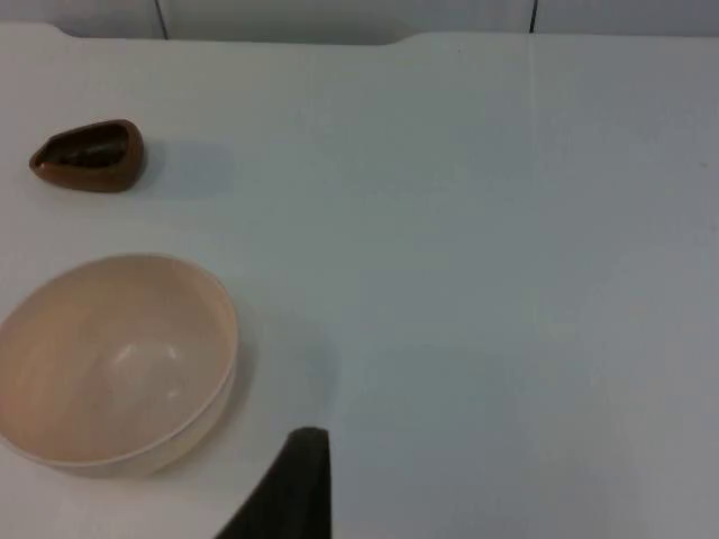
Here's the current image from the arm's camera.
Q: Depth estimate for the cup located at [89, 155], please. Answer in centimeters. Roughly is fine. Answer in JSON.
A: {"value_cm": 60}
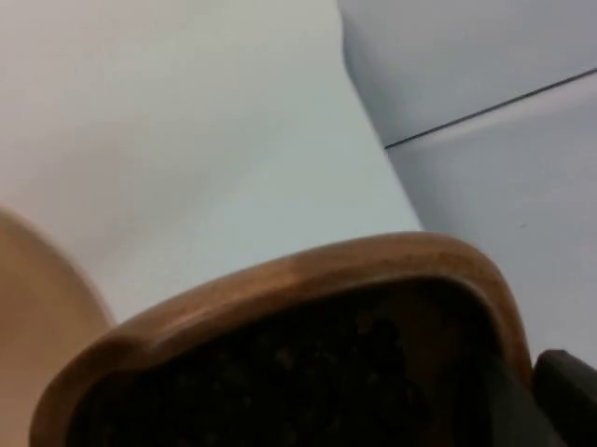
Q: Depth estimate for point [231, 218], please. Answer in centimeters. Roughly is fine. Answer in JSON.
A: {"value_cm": 41}
